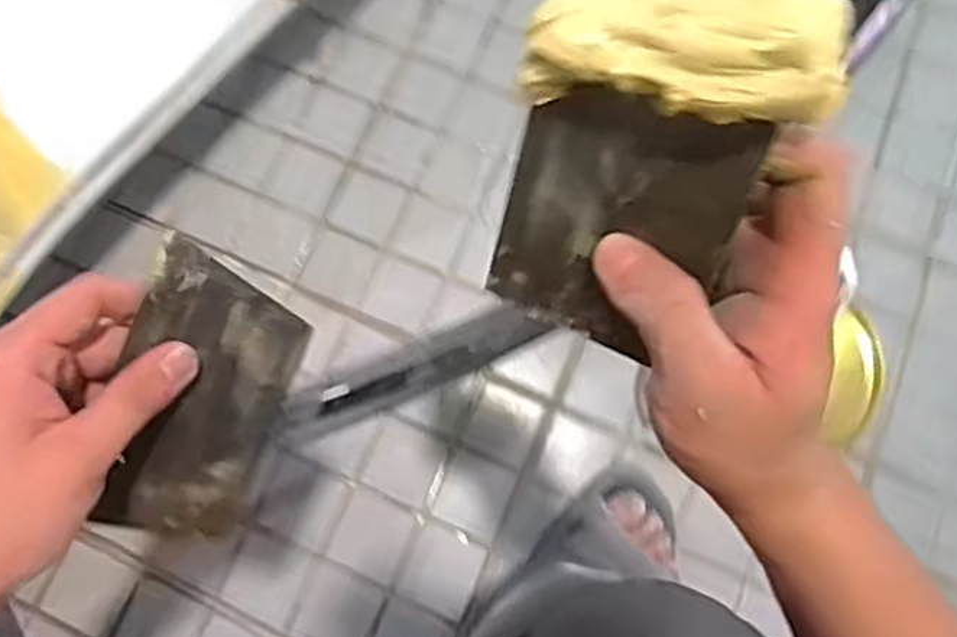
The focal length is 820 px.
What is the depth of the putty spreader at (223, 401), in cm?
36.4
